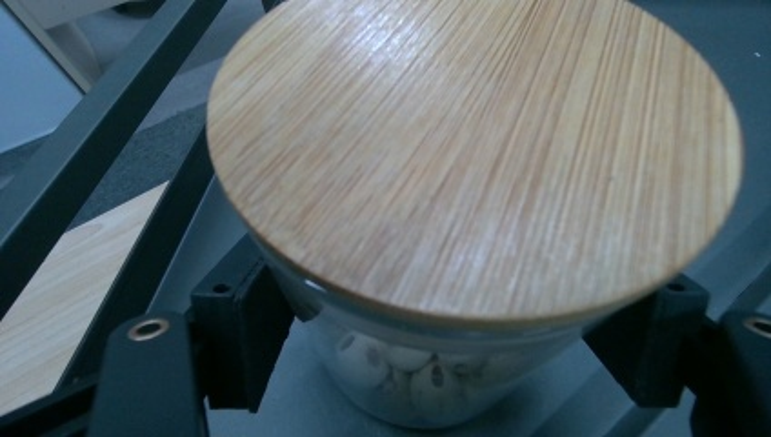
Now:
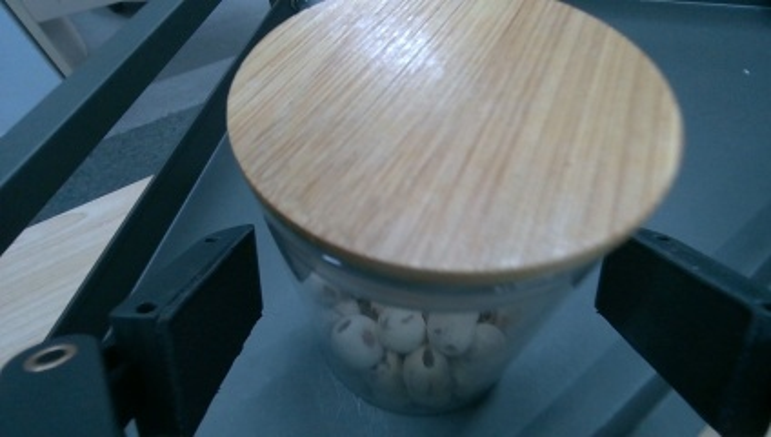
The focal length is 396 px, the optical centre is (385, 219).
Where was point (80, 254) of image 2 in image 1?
[99, 265]
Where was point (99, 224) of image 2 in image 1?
[115, 235]
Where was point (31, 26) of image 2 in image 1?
[39, 33]
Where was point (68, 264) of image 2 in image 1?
[88, 276]
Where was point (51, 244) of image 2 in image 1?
[72, 257]
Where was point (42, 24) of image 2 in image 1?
[50, 31]
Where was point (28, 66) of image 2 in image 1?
[40, 73]
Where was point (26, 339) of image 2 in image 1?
[54, 350]
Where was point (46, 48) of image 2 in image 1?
[55, 54]
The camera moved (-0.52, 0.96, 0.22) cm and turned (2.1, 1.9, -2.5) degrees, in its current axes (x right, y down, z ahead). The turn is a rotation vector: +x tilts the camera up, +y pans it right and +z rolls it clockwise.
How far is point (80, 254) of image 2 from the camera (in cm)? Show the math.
In image 1: (99, 265)
Lens distortion: small
Corrected for the turn = (99, 265) rotated by (-2.1, -1.9, 2.5) degrees = (75, 268)
Shift in y = 268 - 254 = 14 px
Pixels from centre = 268 - 219 = 49 px
Depth = (focal length * move down - pixels from centre * move ahead) / shift = (396 * 0.96 - 49 * 0.22) / 14 = (380.16 - 10.78) / 14 = 369.38 / 14 = 26.4 cm
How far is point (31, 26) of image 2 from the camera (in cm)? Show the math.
In image 1: (39, 33)
Lens distortion: small
Corrected for the turn = (39, 33) rotated by (-2.1, -1.9, 2.5) degrees = (30, 30)
Shift in y = 30 - 26 = 4 px, too small to triangulate
Depth by eye ~ 101.9 cm
